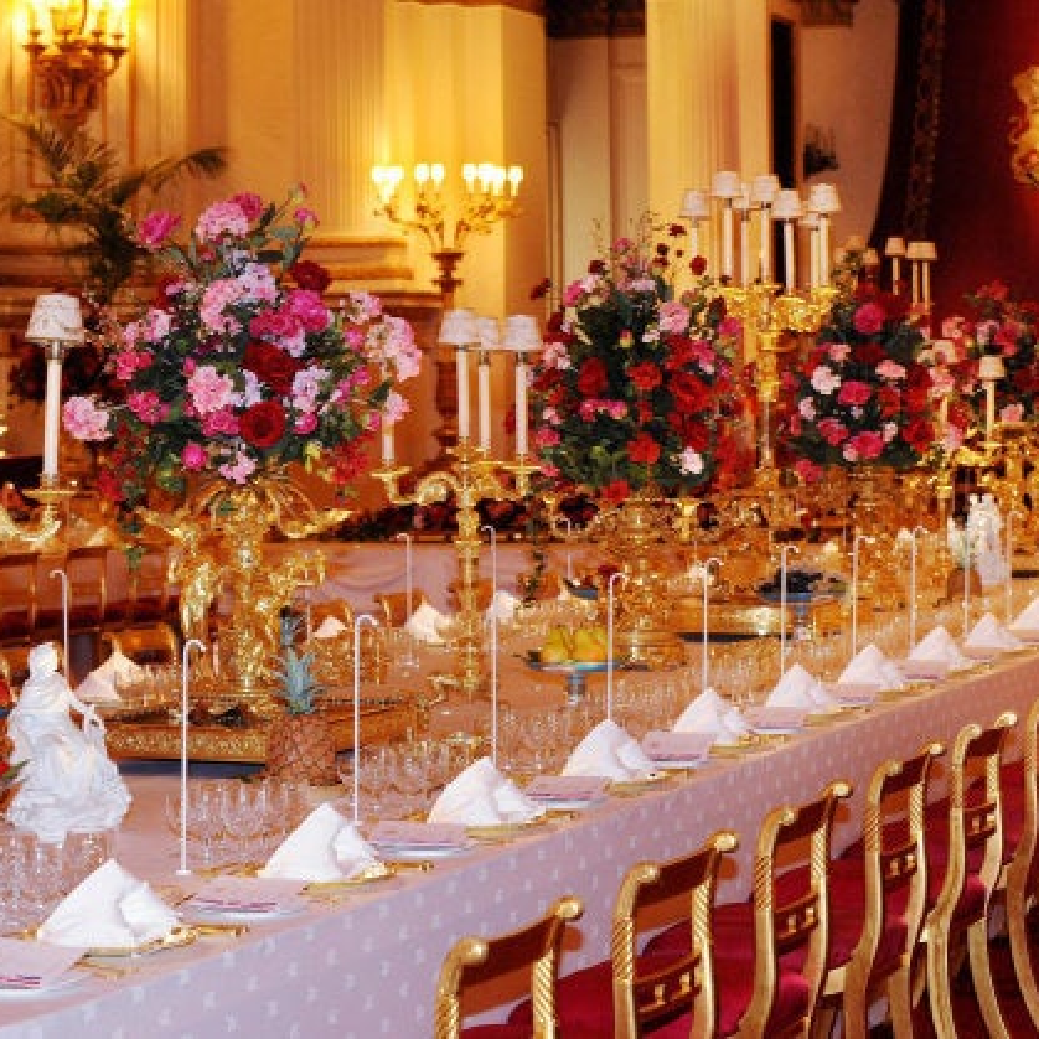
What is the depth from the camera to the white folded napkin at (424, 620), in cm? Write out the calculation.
Edges: (410, 615), (446, 642)
Physical size across the view ≈ 14.2 cm
Size in the image = √((446 − 410)² + (642 − 615)²) = 45 px
Focal length ≈ 2810 px
Depth = focal length × physical size ÷ size in the image = 2810 × 14.2 ÷ 45 = 886.7 cm
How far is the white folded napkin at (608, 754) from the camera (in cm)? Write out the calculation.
Edges: (561, 771), (655, 770)
Physical size across the view ≈ 19.9 cm
Size in the image = √((655 − 561)² + (771 − 770)²) = 94 px
Depth = focal length × physical size ÷ size in the image = 2810 × 19.9 ÷ 94 = 594.9 cm
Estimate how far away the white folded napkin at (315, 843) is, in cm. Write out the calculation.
Edges: (259, 871), (387, 870)
Physical size across the view ≈ 21.4 cm
Size in the image = √((387 − 259)² + (871 − 870)²) = 128 px
Depth = focal length × physical size ÷ size in the image = 2810 × 21.4 ÷ 128 = 469.8 cm
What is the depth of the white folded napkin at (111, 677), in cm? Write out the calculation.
Edges: (87, 703), (131, 659)
Physical size across the view ≈ 15.6 cm
Size in the image = √((131 − 87)² + (703 − 659)²) = 62 px
Depth = focal length × physical size ÷ size in the image = 2810 × 15.6 ÷ 62 = 707.0 cm
